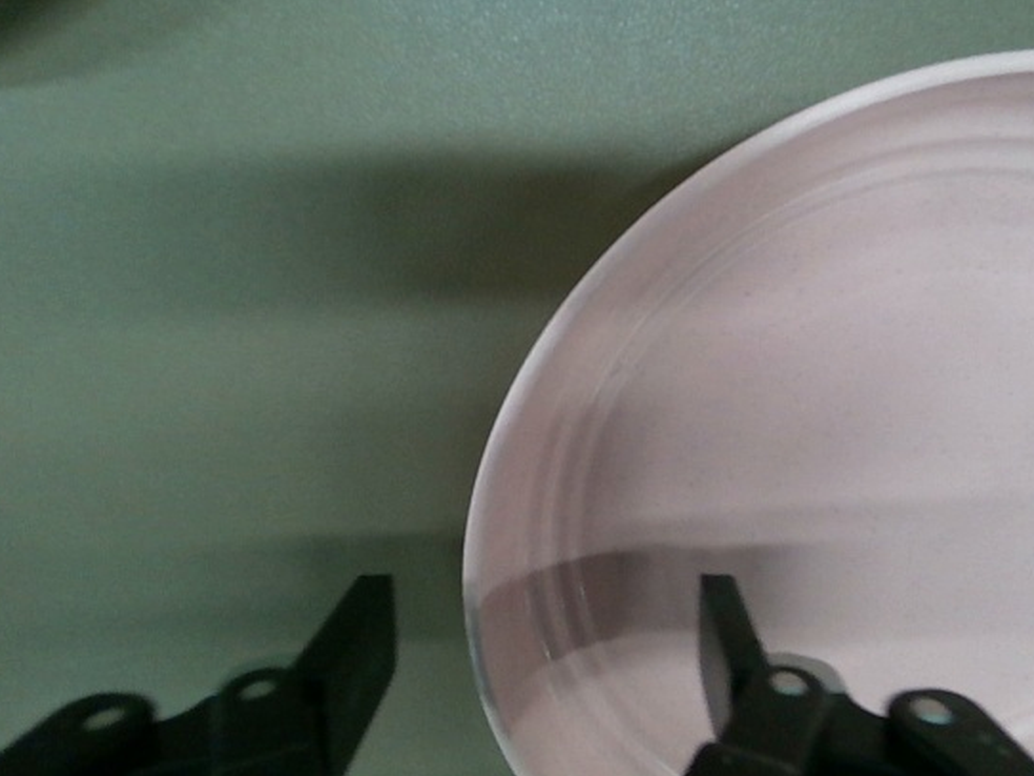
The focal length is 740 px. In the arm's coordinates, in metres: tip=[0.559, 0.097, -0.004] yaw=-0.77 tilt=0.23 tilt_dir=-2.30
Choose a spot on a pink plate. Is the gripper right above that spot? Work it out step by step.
Pink plate: at (876, 378)
Spot straight below the gripper: (545, 607)
Error right in the image ≈ 0.069 m
Error up in the image ≈ 0.053 m
Image right, in the arm's axes = (cos(yaw), sin(yaw)) = (cos(-0.77), sin(-0.77)) = (0.718, -0.696)
Image up, in the arm's axes = (-sin(yaw), cos(yaw)) = (0.696, 0.718)
Move = error right × image right + error up × image up = 0.069 × (0.718, -0.696) + 0.053 × (0.696, 0.718) = (0.086, -0.010) m
New position = tip + move = (0.559, 0.097) + (0.086, -0.010) = (0.645, 0.087) m
Length of the move = √(0.086² + (-0.010)²) = 0.087 m
Lined up (within 0.02 m)? 0.087 ≥ 0.02, so no
